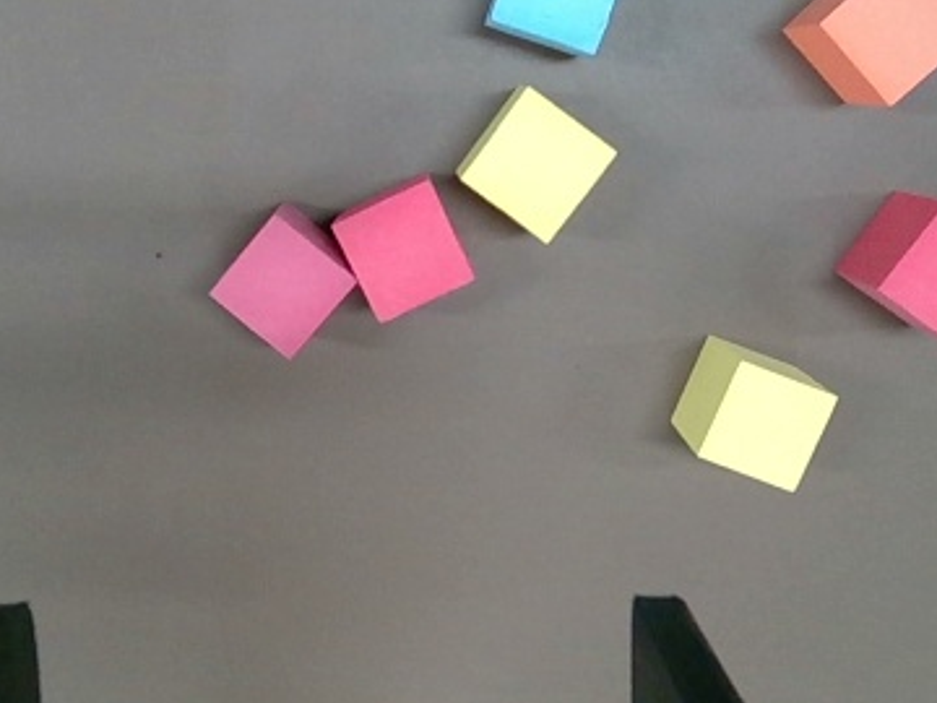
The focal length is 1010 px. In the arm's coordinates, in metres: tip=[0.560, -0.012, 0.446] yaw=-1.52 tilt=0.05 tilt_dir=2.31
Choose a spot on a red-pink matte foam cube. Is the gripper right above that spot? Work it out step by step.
Red-pink matte foam cube: at (399, 240)
Where the gripper would land: (401, 256)
Error right in the image ≈ -0.001 m
Error up in the image ≈ 0.008 m
Image right, in the arm's axes = (cos(yaw), sin(yaw)) = (cos(-1.52), sin(-1.52)) = (0.051, -0.999)
Image up, in the arm's axes = (-sin(yaw), cos(yaw)) = (0.999, 0.051)
Move = error right × image right + error up × image up = -0.001 × (0.051, -0.999) + 0.008 × (0.999, 0.051) = (0.008, 0.001) m
New position = tip + move = (0.560, -0.012) + (0.008, 0.001) = (0.568, -0.011) m
Distance to move = √(0.008² + 0.001²) = 0.008 m
Lined up (within 0.02 m)? 0.008 < 0.02, so yes
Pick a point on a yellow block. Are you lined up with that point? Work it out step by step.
Yellow block: at (537, 162)
Where the gripper would land: (401, 256)
Error right in the image ≈ 0.075 m
Error up in the image ≈ 0.049 m
Image right, in the arm's axes = (cos(yaw), sin(yaw)) = (cos(-1.52), sin(-1.52)) = (0.051, -0.999)
Image up, in the arm's axes = (-sin(yaw), cos(yaw)) = (0.999, 0.051)
Move = error right × image right + error up × image up = 0.075 × (0.051, -0.999) + 0.049 × (0.999, 0.051) = (0.053, -0.072) m
New position = tip + move = (0.560, -0.012) + (0.053, -0.072) = (0.613, -0.084) m
Distance to move = √(0.053² + (-0.072)²) = 0.089 m
Lined up (within 0.02 m)? 0.089 ≥ 0.02, so no
